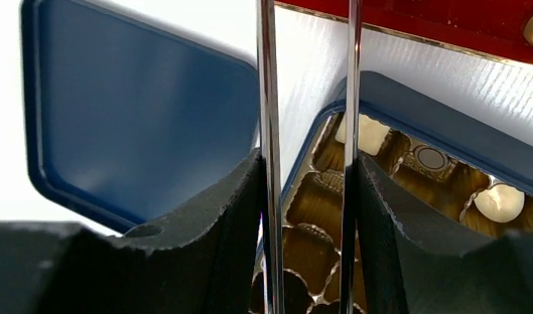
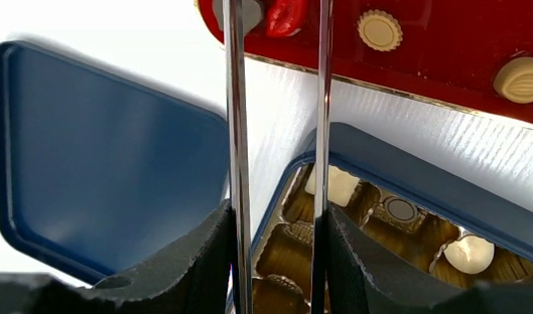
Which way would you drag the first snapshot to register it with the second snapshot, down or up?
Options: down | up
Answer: down
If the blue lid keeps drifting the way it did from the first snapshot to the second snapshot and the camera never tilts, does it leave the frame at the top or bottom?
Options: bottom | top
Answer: bottom
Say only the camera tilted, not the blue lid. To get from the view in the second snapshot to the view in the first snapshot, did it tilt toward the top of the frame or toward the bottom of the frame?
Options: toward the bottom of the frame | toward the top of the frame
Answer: toward the bottom of the frame
